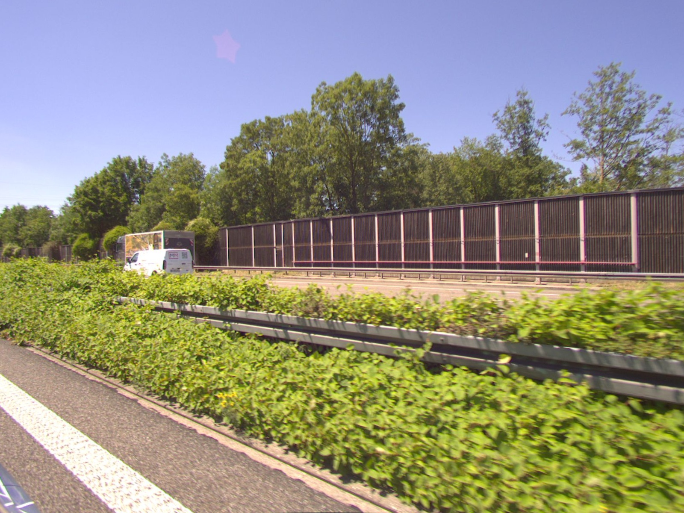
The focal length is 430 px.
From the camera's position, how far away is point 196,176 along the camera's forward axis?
49.9 metres

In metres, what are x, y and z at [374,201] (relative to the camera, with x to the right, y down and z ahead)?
(2.84, -4.69, 37.80)

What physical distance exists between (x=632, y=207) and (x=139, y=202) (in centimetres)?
6132

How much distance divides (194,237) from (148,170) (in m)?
39.7

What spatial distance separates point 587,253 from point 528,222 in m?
3.11

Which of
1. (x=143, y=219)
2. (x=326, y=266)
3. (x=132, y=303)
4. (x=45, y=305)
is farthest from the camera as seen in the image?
(x=143, y=219)

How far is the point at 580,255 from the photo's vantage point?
20.7 m

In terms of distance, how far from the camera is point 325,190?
31.1 metres

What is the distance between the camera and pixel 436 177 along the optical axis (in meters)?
59.3

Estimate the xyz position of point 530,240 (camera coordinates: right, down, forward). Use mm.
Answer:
(9670, -786, 22218)

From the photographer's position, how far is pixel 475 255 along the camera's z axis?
24.1m

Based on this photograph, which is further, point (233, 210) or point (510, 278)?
point (233, 210)

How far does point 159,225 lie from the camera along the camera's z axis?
5289cm

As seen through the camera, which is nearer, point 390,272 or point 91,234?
point 390,272

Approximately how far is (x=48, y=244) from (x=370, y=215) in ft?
230

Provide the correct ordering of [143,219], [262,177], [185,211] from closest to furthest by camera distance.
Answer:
[262,177] < [185,211] < [143,219]

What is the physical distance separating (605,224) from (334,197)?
2325 cm

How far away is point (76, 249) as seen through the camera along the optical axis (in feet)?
204

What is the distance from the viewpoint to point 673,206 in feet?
61.9

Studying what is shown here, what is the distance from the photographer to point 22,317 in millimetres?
8795

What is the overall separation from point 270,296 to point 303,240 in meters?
27.1

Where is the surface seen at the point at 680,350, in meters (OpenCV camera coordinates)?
(2.24, 0.60, 2.90)
